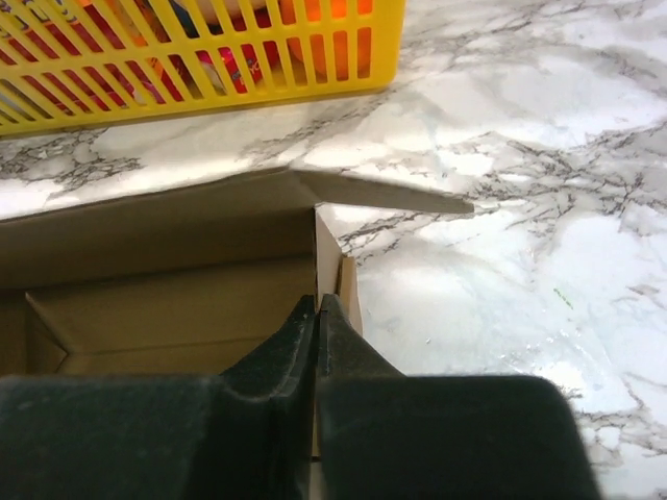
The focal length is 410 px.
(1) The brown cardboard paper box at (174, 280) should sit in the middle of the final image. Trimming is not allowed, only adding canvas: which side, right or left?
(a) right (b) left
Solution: (b) left
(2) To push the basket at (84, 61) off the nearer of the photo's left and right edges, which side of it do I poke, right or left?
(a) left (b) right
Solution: (b) right
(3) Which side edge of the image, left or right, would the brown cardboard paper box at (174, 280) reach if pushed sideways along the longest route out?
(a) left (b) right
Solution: (b) right
